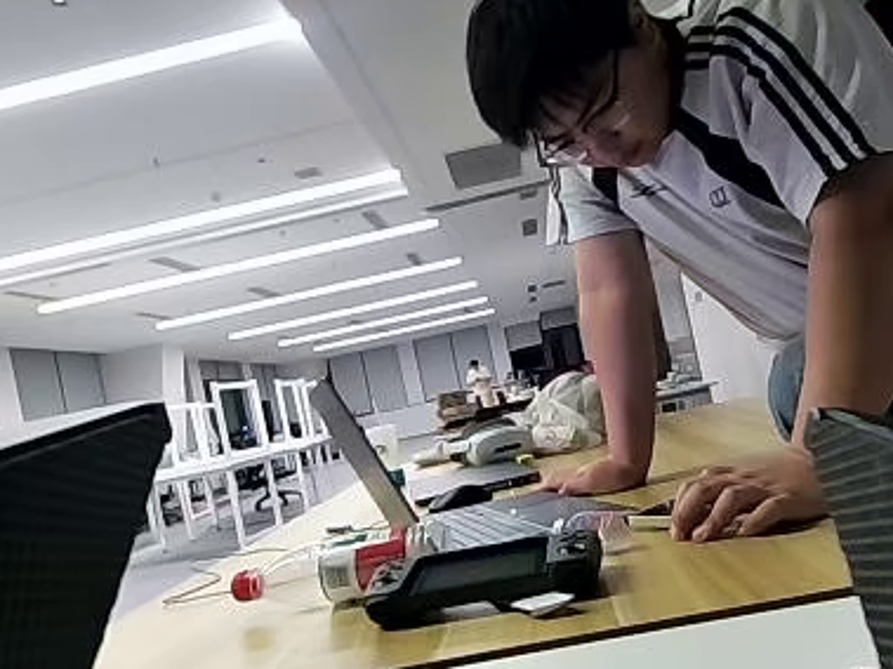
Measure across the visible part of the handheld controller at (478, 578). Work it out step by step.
Actual span ~ 19.5 cm
Edges: (366, 597), (599, 559)
Apparent span = sqrt((599 - 366)**2 + (597 - 559)**2) = 236 px
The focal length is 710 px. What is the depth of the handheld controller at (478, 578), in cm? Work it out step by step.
Depth = focal length * actual span / apparent span = 710 * 19.5 / 236 = 58.7 cm
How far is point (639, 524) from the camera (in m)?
0.749
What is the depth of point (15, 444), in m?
0.065
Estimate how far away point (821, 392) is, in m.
0.719
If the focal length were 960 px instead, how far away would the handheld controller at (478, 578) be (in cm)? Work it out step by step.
Depth = focal length * actual span / apparent span = 960 * 19.5 / 236 = 79.3 cm
